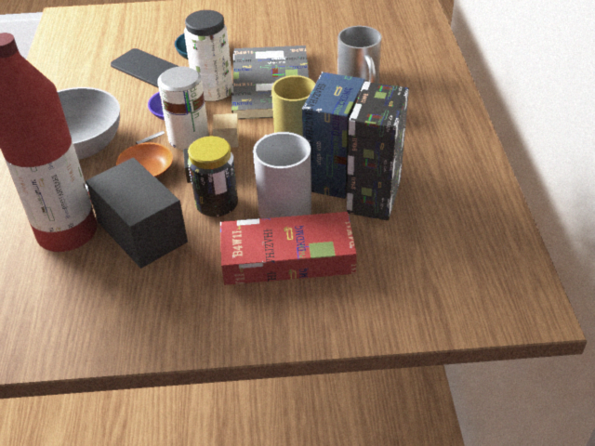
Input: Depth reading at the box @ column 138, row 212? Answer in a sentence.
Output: In camera coordinates, the box @ column 138, row 212 has a depth of 97.7 centimetres.
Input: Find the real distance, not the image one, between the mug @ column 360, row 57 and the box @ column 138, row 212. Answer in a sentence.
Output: The straight-line distance between the mug @ column 360, row 57 and the box @ column 138, row 212 is 49.2 centimetres.
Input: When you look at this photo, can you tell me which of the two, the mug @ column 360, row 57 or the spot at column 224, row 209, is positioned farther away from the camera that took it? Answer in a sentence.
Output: Of the mug @ column 360, row 57 and the spot at column 224, row 209, the one farther from the camera is the mug @ column 360, row 57.
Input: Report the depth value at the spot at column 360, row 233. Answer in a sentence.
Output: The camera sees the spot at column 360, row 233 at a depth of 105.2 centimetres.
